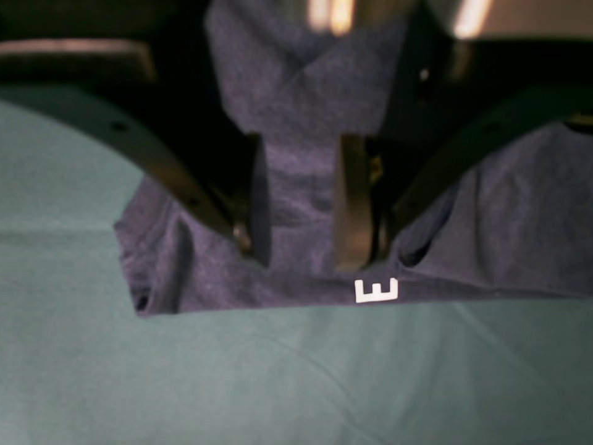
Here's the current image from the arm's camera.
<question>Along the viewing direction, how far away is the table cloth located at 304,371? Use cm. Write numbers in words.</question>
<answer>twenty-nine centimetres</answer>
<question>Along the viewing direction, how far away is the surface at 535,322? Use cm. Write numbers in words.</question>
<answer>thirty-three centimetres</answer>
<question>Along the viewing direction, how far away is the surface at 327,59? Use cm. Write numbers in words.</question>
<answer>twenty-one centimetres</answer>
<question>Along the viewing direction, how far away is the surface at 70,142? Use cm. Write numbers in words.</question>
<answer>twenty-one centimetres</answer>
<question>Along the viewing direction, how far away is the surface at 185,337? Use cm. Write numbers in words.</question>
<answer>twenty-six centimetres</answer>
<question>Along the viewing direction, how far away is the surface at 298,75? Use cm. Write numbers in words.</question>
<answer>twenty-one centimetres</answer>
